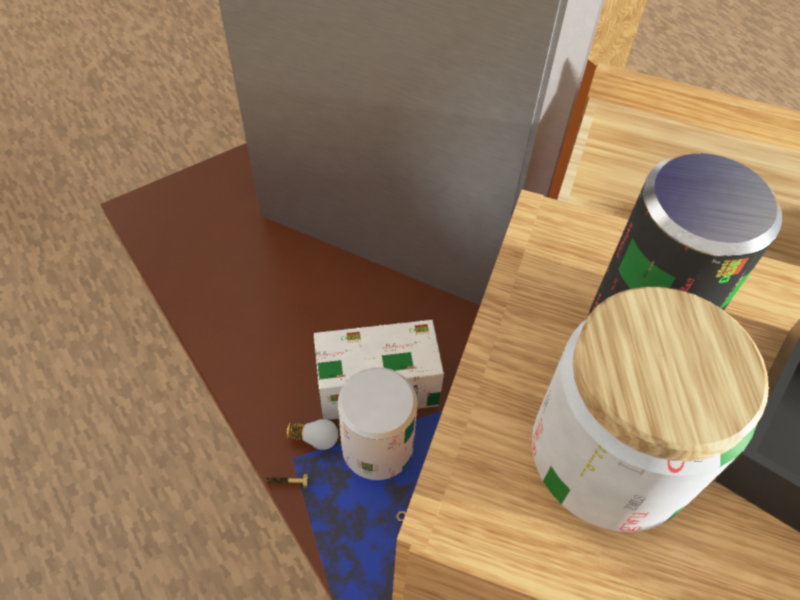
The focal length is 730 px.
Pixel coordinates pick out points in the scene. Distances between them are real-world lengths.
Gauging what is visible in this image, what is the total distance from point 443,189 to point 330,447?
29.0 cm

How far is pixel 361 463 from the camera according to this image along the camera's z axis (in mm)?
718

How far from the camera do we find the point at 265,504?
5.489ft

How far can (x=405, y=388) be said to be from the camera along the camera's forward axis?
0.69m

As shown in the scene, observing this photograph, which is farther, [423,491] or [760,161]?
[760,161]

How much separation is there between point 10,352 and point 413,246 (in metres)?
1.46

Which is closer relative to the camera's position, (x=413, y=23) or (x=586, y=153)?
(x=413, y=23)

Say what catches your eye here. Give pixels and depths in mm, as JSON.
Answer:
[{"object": "bolt", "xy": [290, 480], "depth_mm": 738}, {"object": "jar", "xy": [647, 407], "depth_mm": 308}]

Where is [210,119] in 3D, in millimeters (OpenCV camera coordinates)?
(-616, -586, 2384)

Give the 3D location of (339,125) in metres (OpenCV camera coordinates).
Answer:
(-0.062, -0.178, 0.748)

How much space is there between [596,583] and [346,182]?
1.792ft

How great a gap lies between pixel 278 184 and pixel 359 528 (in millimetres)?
408

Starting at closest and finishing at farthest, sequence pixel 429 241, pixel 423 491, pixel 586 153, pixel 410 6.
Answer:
pixel 423 491 < pixel 410 6 < pixel 586 153 < pixel 429 241

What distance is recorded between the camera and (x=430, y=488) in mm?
393

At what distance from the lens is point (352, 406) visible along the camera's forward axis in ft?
2.22

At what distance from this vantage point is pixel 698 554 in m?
0.38

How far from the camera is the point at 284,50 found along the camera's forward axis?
703 millimetres

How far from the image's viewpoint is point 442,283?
877 millimetres
